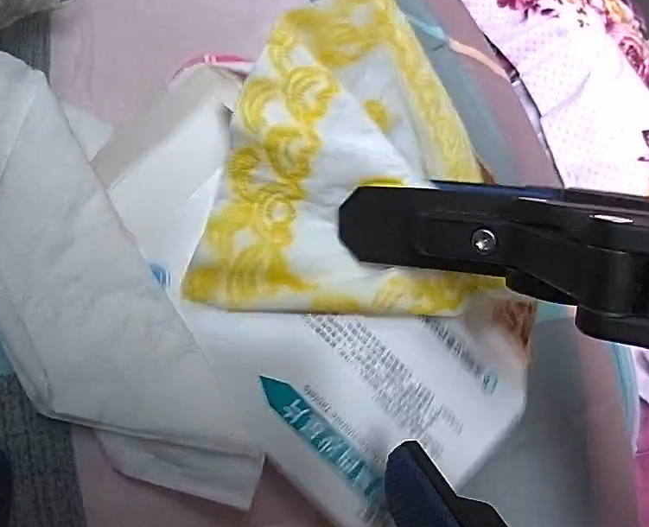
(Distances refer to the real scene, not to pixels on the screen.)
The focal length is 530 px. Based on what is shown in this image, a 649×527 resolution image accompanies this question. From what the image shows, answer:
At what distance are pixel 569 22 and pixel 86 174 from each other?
2.691ft

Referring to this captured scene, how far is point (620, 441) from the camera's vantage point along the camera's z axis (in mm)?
321

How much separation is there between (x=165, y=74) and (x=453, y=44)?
0.277m

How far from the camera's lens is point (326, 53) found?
0.142m

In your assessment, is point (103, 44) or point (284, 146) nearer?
point (284, 146)

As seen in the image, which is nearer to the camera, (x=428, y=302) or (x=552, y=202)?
(x=552, y=202)

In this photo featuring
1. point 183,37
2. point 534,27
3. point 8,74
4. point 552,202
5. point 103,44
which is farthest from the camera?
point 534,27

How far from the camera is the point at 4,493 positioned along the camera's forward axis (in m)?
0.091

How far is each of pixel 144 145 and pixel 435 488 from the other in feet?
0.371

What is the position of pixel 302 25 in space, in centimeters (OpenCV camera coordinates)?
(-0.3, -6.7, 14.1)

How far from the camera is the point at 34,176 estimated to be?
0.118m

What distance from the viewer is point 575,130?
2.247ft

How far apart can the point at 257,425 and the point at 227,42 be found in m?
0.162

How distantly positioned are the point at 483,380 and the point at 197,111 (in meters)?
0.107

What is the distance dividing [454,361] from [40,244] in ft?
0.363

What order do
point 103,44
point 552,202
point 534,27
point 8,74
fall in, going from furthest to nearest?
1. point 534,27
2. point 103,44
3. point 8,74
4. point 552,202

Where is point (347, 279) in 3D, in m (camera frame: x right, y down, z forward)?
(0.006, 0.004, 0.129)

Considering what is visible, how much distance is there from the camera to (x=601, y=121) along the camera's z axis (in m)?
0.660

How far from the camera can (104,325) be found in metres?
0.118

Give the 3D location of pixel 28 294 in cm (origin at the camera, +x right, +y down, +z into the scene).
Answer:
(-6.9, 0.6, 11.0)

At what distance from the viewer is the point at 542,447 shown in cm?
24.2

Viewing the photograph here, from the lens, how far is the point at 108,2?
7.14 inches

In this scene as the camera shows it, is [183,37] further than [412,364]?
Yes
